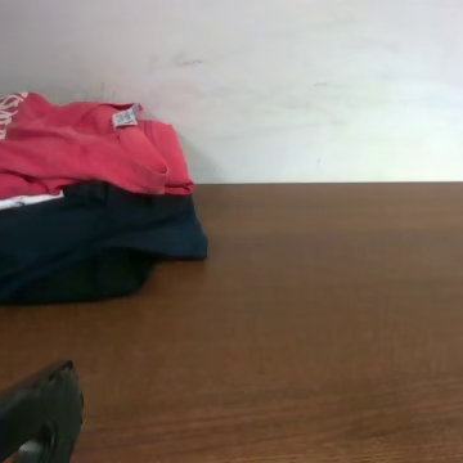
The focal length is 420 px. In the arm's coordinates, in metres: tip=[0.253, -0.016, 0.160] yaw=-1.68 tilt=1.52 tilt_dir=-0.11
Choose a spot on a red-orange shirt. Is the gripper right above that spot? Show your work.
Red-orange shirt: at (67, 147)
Where the gripper would land: below the picture
Gap right in the picture ≈ -0.208 m
Gap up in the picture ≈ 0.317 m
Picture right, in the arm's axes = (cos(yaw), sin(yaw)) = (cos(-1.68), sin(-1.68)) = (-0.109, -0.994)
Picture up, in the arm's axes = (-sin(yaw), cos(yaw)) = (0.994, -0.109)
Move = gap right × picture right + gap up × picture up = -0.208 × (-0.109, -0.994) + 0.317 × (0.994, -0.109) = (0.338, 0.172) m
Target = tip + move = (0.253, -0.016) + (0.338, 0.172) = (0.591, 0.156) m
Length of the move = √(0.338² + 0.172²) = 0.379 m
Lined up (within 0.02 m)? 0.379 ≥ 0.02, so no
